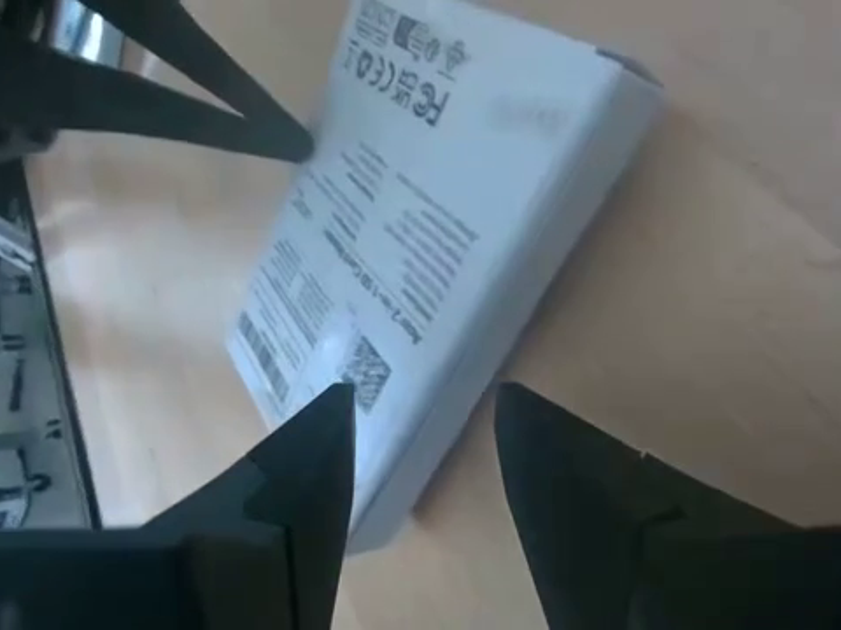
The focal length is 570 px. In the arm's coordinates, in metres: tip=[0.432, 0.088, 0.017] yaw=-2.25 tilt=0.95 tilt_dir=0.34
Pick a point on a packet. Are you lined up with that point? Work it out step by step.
Packet: at (410, 499)
Spot straight below the gripper: (451, 409)
Offset right in the picture ≈ -0.019 m
Offset up in the picture ≈ -0.022 m
Picture right, in the arm's axes = (cos(yaw), sin(yaw)) = (cos(-2.25), sin(-2.25)) = (-0.628, -0.778)
Picture up, in the arm's axes = (-sin(yaw), cos(yaw)) = (0.778, -0.628)
Move = offset right × picture right + offset up × picture up = -0.019 × (-0.628, -0.778) + (-0.022) × (0.778, -0.628) = (-0.005, 0.029) m
Target = tip + move = (0.432, 0.088) + (-0.005, 0.029) = (0.427, 0.117) m
Length of the move = √((-0.005)² + 0.029²) = 0.029 m
Lined up (within 0.02 m)? 0.029 ≥ 0.02, so no
